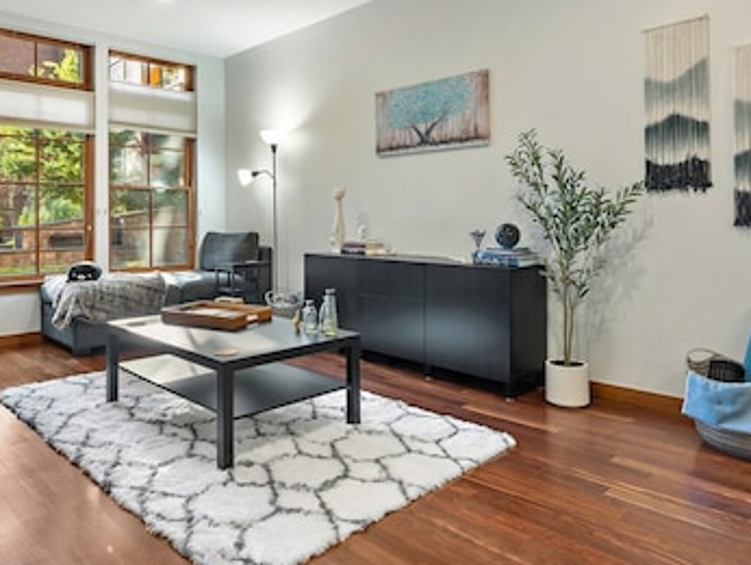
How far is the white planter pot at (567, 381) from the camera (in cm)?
328.3
